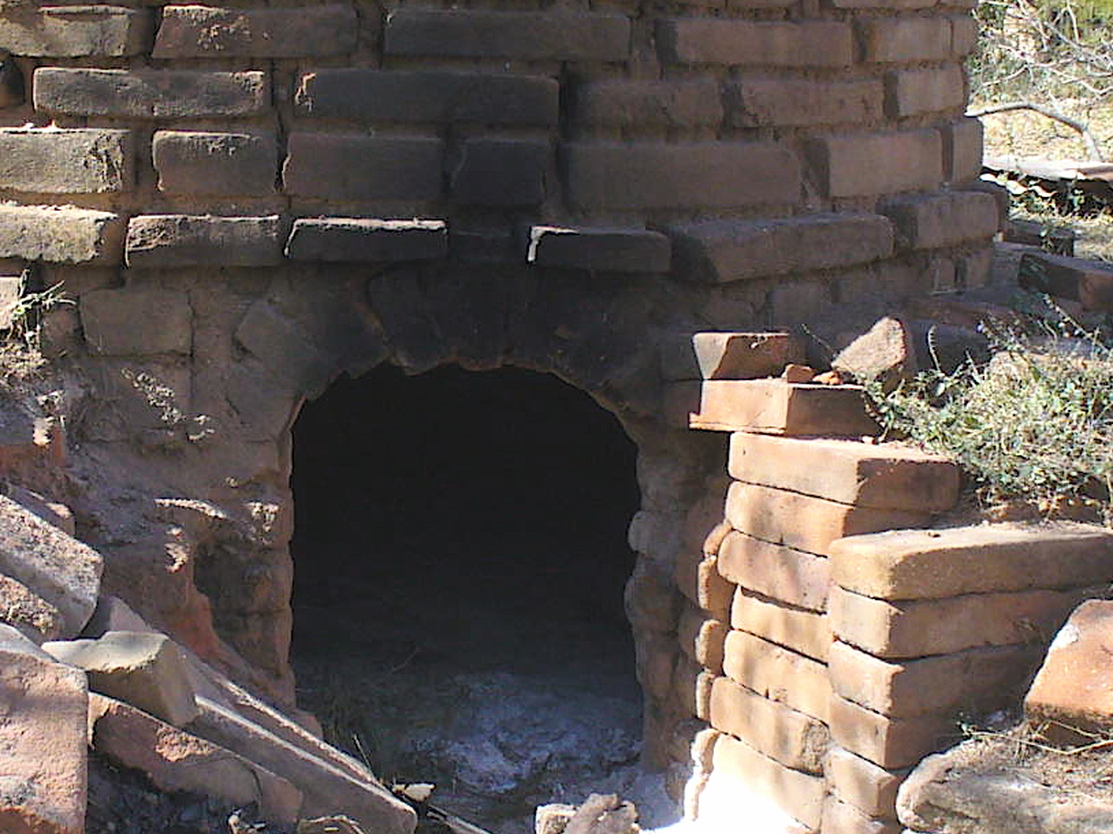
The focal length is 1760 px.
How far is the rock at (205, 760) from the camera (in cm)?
306.8
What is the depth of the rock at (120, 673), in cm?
316.8
